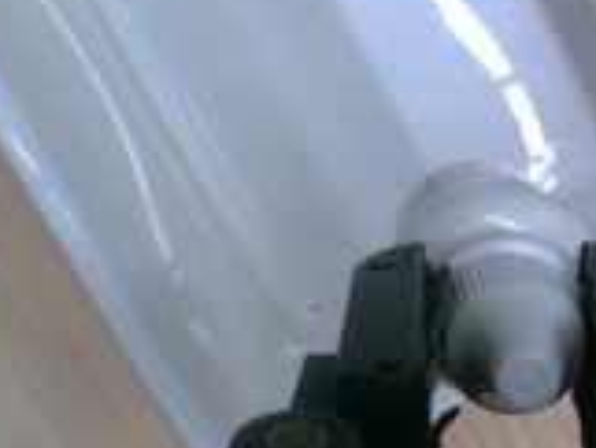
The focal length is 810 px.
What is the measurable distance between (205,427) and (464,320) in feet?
0.275

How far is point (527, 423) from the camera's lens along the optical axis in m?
0.287

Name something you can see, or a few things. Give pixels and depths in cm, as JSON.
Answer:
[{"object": "white tube", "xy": [505, 301], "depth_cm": 9.4}]

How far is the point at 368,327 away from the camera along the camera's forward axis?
8.7 centimetres

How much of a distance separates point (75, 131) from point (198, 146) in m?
0.039

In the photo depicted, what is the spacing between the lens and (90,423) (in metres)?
0.298

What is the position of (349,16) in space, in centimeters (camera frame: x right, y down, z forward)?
(1.9, -7.2, 28.6)

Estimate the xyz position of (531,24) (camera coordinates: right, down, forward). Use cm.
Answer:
(8.3, -7.1, 28.1)

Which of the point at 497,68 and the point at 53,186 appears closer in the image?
the point at 53,186

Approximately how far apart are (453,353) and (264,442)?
0.115ft

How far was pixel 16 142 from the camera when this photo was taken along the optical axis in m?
0.165

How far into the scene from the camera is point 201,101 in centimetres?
29.0

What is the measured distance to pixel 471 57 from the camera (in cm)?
28.3

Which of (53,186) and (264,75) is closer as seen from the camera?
(53,186)

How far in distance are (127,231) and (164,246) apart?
0.043ft

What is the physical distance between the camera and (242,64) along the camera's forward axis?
11.36 inches

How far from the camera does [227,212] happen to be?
0.954ft
